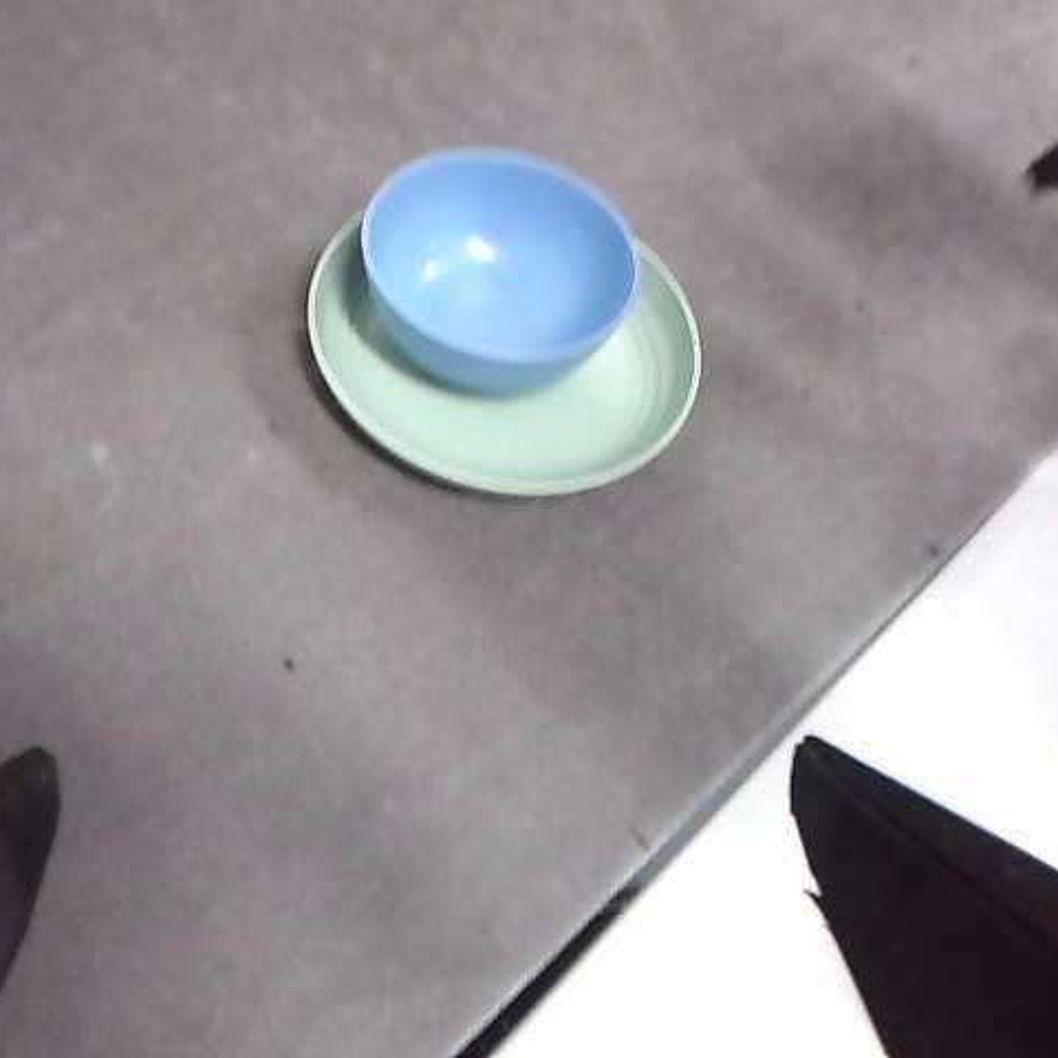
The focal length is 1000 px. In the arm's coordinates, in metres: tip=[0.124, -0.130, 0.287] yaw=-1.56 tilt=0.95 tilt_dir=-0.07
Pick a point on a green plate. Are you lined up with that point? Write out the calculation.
Green plate: at (576, 435)
Going straight down, the gripper lands at: (354, 1050)
Error right in the picture ≈ 0.100 m
Error up in the picture ≈ 0.273 m
Picture right, in the arm's axes = (cos(yaw), sin(yaw)) = (cos(-1.56), sin(-1.56)) = (0.011, -1.000)
Picture up, in the arm's axes = (-sin(yaw), cos(yaw)) = (1.000, 0.011)
Move = error right · picture right + error up · picture up = 0.100 · (0.011, -1.000) + 0.273 · (1.000, 0.011) = (0.274, -0.097) m
New position = tip + move = (0.124, -0.130) + (0.274, -0.097) = (0.398, -0.227) m
Length of the move = √(0.274² + (-0.097)²) = 0.291 m
Lined up (within 0.02 m)? 0.291 ≥ 0.02, so no
